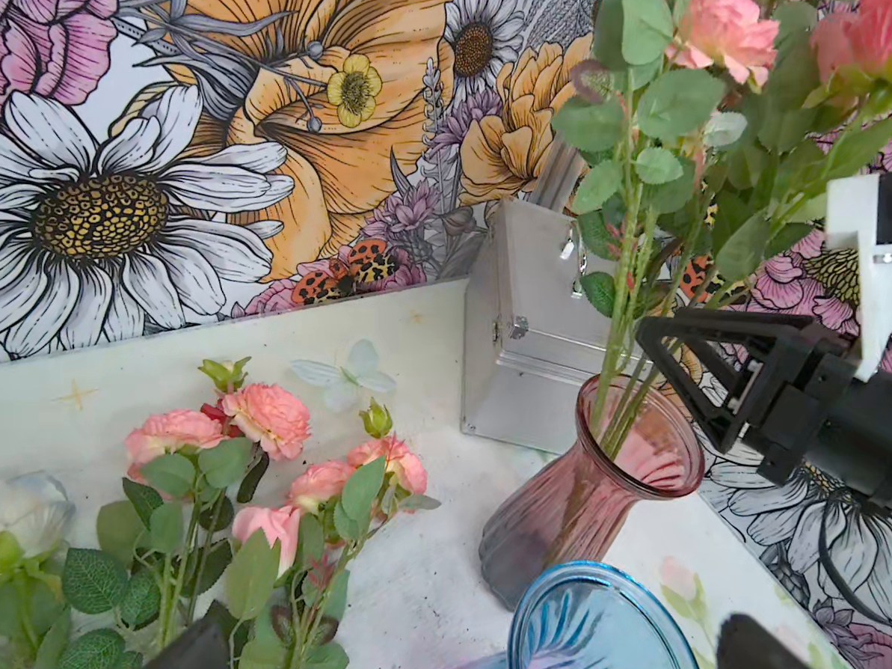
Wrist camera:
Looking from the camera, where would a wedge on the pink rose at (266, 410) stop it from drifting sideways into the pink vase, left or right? right
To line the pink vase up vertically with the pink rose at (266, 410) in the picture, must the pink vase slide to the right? no
